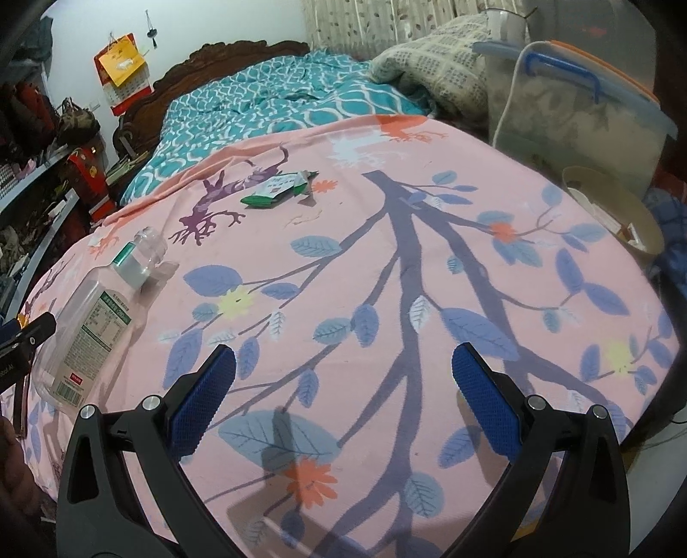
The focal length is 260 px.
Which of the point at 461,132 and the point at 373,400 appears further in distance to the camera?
the point at 461,132

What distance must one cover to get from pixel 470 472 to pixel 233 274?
223mm

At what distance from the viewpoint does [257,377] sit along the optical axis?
0.149 metres

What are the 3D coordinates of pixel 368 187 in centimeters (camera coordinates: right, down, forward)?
(2.7, -9.9, 28.2)

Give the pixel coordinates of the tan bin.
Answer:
(618,205)

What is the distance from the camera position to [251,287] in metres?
0.201

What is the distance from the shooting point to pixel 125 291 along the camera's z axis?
0.220 meters

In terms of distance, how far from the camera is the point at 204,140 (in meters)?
0.751

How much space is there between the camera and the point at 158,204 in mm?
390

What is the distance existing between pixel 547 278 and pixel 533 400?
0.476 feet

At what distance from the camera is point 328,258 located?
211 millimetres

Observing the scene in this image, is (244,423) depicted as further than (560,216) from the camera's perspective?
No

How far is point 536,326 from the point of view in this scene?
13.9 cm

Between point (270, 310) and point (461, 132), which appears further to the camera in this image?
point (461, 132)

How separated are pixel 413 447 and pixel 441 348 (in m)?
0.060

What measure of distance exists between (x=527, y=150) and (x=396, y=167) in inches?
14.40

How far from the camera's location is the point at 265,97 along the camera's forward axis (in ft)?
3.655

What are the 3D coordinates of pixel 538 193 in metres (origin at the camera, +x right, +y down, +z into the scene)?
(0.223, -0.095, 0.233)
